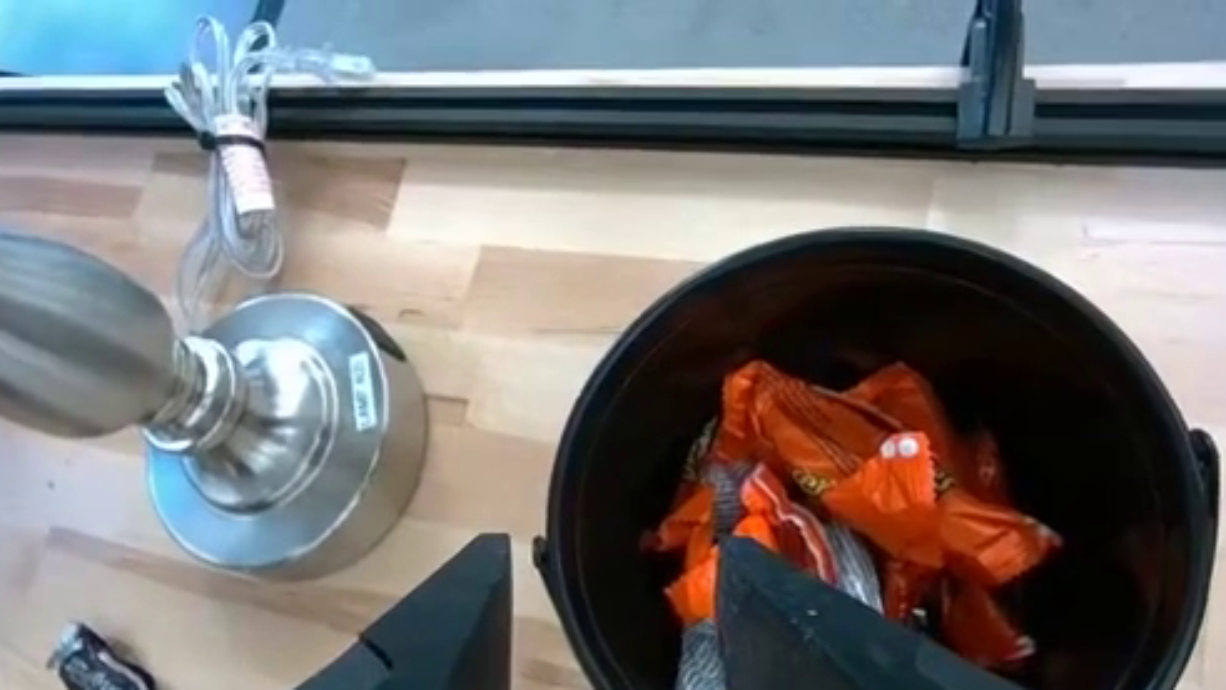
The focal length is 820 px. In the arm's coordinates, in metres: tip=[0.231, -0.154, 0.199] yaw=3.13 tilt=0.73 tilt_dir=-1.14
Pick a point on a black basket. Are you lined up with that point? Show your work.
Black basket: pixel (1122, 397)
Where the gripper would land if it went straight down: (790, 645)
Error right in the image ≈ 0.088 m
Error up in the image ≈ 0.050 m
Image right, in the arm's axes = (cos(yaw), sin(yaw)) = (cos(3.13), sin(3.13)) = (-1.000, 0.012)
Image up, in the arm's axes = (-sin(yaw), cos(yaw)) = (-0.012, -1.000)
Move = error right × image right + error up × image up = 0.088 × (-1.000, 0.012) + 0.050 × (-0.012, -1.000) = (-0.089, -0.049) m
New position = tip + move = (0.231, -0.154) + (-0.089, -0.049) = (0.142, -0.203) m
Length of the move = √((-0.089)² + (-0.049)²) = 0.102 m
Lined up (within 0.02 m)? 0.102 ≥ 0.02, so no
